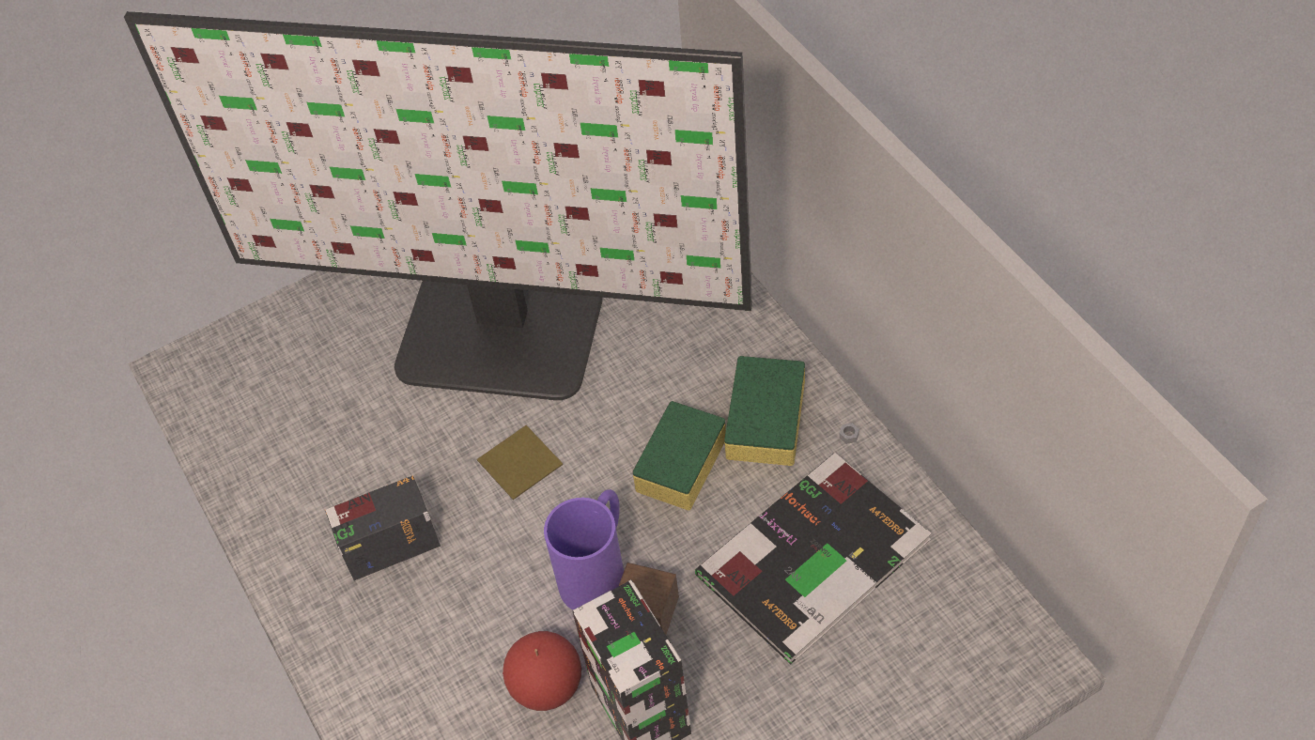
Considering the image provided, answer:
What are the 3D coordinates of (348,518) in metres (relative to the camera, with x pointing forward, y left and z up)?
(1.594, 0.316, -0.152)

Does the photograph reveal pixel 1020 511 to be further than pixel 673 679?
Yes

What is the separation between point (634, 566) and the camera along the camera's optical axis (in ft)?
5.120

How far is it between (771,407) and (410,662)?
464 mm

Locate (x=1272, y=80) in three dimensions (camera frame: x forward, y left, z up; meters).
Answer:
(3.159, -1.248, 0.588)

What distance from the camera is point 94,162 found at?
326.8cm

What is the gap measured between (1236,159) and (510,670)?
6.963 ft

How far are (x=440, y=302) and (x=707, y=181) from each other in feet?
1.453

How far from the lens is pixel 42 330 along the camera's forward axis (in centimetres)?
300.9

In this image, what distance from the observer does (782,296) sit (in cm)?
208.7

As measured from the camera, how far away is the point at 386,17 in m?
3.470

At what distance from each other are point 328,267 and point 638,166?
1.403 feet

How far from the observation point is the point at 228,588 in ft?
8.672

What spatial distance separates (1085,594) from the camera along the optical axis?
1.707m

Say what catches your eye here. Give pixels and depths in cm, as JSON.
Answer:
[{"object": "mug", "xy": [581, 538], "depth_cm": 159.7}, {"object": "tile", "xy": [519, 462], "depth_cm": 170.2}]

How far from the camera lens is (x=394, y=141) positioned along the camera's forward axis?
156.1cm

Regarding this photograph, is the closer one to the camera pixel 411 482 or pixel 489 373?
pixel 411 482
